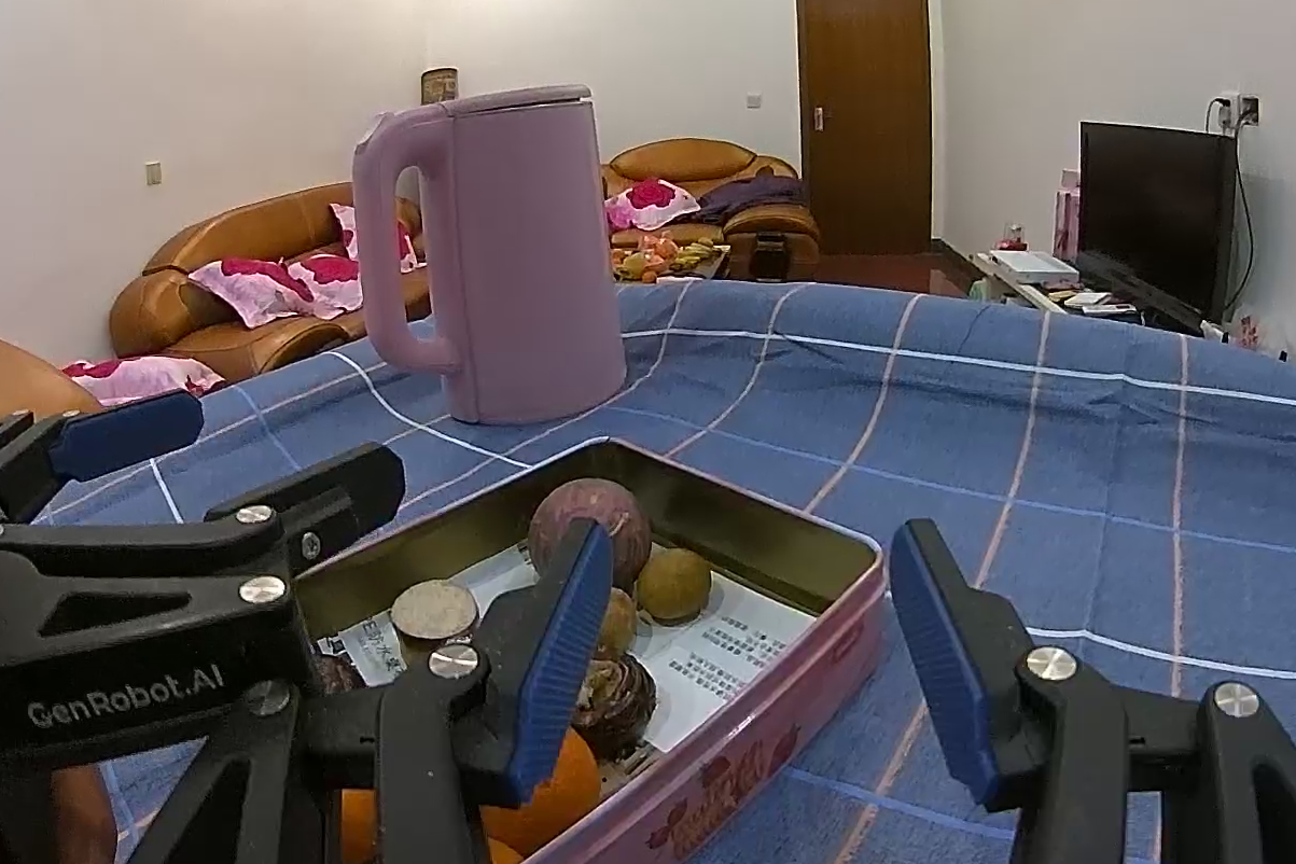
Between the kettle and the small yellow-brown round fruit @ (676,580), which is further from where the shot was taken?
[1] the small yellow-brown round fruit [2] the kettle
2
How wide must the gripper open to fit around the small yellow-brown round fruit @ (676,580)?
[1] 1.5 cm [2] 2.8 cm [3] 5.1 cm [4] 9.2 cm
2
